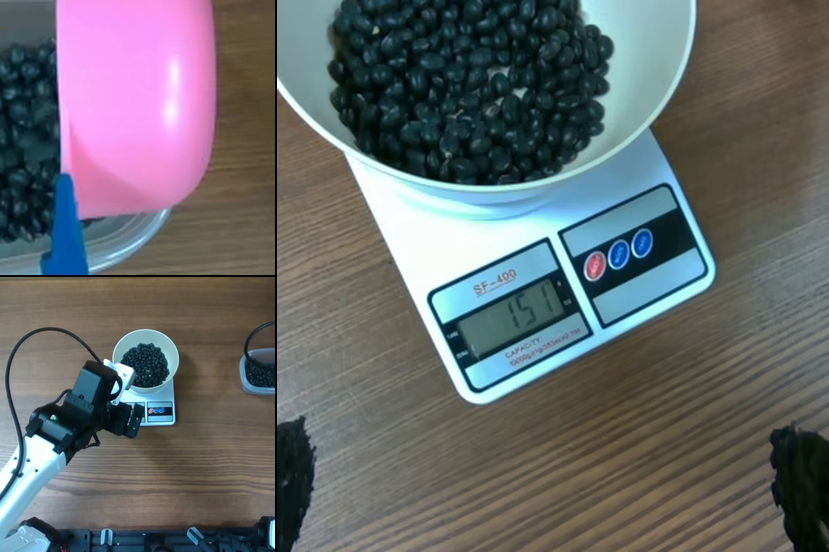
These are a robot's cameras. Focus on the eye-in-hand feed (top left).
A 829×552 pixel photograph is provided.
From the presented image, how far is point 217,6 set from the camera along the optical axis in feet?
1.076

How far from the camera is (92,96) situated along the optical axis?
0.436ft

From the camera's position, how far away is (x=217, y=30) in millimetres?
326

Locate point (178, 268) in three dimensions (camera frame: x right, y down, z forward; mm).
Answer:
(21, 68, 306)

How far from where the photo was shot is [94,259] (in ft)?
0.740

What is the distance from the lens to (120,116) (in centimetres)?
13.4

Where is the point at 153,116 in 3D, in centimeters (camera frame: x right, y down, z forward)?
(0.3, -0.4, 13.5)

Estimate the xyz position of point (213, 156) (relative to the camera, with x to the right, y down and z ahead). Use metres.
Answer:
(0.039, 0.011, 0.318)

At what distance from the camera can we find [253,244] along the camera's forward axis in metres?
0.318

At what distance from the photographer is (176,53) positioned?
0.136 metres

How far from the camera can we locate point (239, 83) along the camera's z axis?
1.069ft

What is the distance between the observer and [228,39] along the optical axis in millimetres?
327
